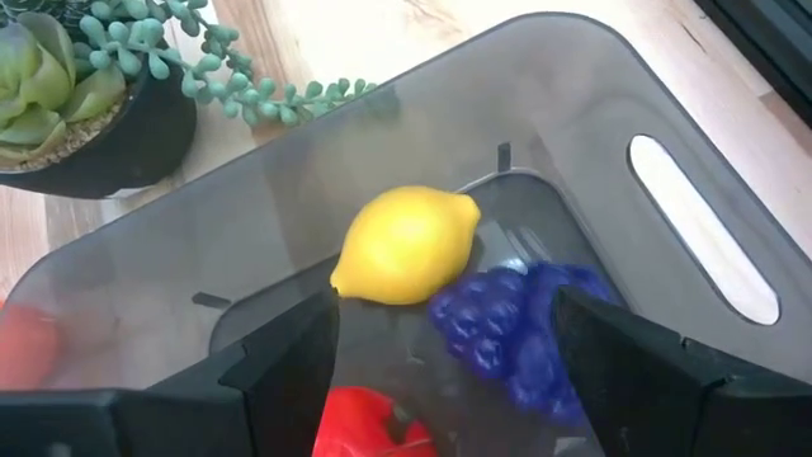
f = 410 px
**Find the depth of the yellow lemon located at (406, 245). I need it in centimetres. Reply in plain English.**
Looking through the camera, the yellow lemon located at (406, 245) is about 14.2 centimetres away.

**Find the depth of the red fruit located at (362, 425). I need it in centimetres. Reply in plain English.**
Looking through the camera, the red fruit located at (362, 425) is about 12.4 centimetres away.

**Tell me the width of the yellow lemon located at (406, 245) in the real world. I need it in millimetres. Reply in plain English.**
A grasp on the yellow lemon located at (406, 245) requires a jaw opening of about 46 millimetres.

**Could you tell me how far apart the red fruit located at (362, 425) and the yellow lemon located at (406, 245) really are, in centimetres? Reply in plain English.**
The distance of the red fruit located at (362, 425) from the yellow lemon located at (406, 245) is about 5.8 centimetres.

